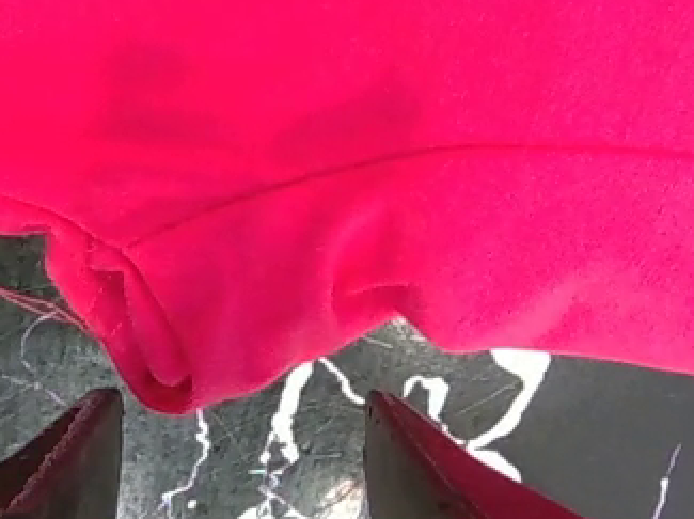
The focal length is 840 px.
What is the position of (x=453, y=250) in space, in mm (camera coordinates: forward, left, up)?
(146, -18, 1)

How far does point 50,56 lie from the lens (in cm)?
12.7

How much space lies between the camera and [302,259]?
0.135 m

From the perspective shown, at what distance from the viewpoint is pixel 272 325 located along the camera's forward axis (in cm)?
13.7

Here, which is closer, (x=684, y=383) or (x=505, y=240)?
(x=505, y=240)

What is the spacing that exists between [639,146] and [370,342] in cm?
6.2

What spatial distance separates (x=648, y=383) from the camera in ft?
0.649

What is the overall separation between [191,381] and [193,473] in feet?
0.159

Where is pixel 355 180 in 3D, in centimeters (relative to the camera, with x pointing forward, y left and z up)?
(13.6, -0.1, 1.3)

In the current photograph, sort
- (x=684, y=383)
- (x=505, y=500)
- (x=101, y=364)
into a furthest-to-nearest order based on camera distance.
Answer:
(x=684, y=383) → (x=101, y=364) → (x=505, y=500)

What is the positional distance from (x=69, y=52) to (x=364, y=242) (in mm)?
56

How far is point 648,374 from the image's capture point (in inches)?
7.75

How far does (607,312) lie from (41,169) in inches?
4.25

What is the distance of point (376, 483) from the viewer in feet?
0.462

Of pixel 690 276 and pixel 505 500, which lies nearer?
pixel 505 500

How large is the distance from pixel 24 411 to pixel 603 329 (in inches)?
4.55

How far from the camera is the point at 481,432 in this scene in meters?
0.192

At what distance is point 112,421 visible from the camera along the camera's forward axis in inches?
5.51

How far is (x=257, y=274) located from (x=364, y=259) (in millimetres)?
18

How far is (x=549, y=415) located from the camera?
195 millimetres

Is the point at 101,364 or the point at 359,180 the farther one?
the point at 101,364

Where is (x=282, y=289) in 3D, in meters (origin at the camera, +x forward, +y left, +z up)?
(0.136, 0.011, -0.005)

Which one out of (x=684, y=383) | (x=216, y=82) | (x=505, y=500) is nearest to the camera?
(x=505, y=500)
